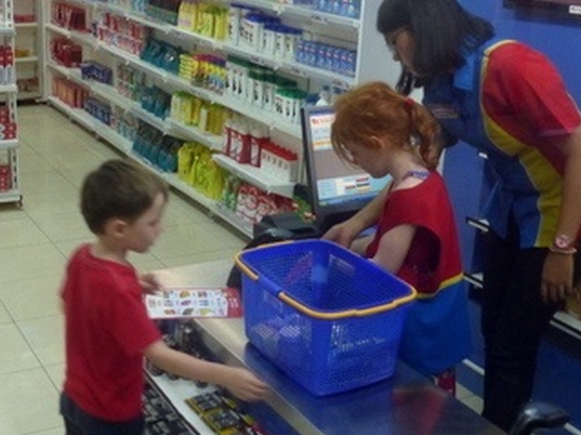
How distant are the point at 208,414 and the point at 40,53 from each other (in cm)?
863

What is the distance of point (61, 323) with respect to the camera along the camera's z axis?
4987 millimetres

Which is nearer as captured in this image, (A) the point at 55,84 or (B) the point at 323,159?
(B) the point at 323,159

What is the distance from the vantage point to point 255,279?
250 centimetres

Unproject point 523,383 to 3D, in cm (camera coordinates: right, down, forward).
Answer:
(85, 60, 336)

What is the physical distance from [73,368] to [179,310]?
40 cm

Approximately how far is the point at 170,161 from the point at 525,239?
4.69 metres

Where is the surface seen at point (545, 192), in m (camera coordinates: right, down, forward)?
(0.87, -0.09, 3.14)

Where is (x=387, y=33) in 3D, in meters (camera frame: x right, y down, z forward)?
(0.32, -0.62, 3.01)

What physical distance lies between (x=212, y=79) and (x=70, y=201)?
1.64 m

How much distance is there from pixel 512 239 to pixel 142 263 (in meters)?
3.22

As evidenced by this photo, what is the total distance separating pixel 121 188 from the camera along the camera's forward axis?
8.07 ft

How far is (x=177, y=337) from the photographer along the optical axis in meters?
3.19

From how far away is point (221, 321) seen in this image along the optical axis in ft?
9.35

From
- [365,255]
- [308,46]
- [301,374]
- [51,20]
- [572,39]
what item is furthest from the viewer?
[51,20]

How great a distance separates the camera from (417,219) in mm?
2586

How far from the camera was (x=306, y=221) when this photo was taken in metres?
3.33

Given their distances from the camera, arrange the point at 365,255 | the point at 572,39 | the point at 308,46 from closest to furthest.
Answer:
the point at 365,255 < the point at 572,39 < the point at 308,46

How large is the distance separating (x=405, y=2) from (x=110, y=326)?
1416mm

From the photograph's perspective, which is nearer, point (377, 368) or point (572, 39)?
point (377, 368)

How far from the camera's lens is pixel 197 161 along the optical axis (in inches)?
278

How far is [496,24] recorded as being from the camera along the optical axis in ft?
13.6

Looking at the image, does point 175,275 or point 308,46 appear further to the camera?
point 308,46
